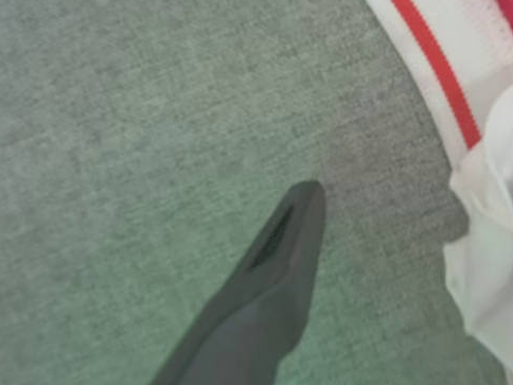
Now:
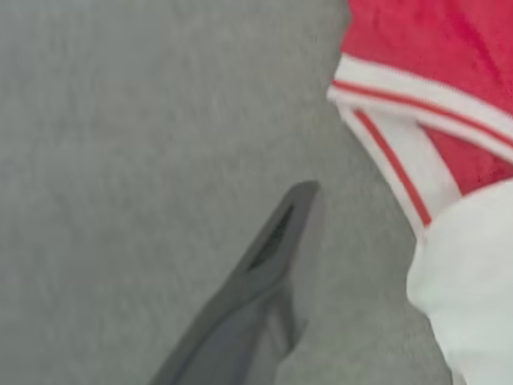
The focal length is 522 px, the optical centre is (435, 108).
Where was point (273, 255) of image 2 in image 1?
on the gripper
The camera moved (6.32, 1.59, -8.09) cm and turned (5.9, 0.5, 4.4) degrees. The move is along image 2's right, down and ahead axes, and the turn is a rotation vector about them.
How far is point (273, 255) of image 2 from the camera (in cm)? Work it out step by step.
Match in image 1: it moves with the camera, so can't triangulate
Depth ≈ 8.2 cm
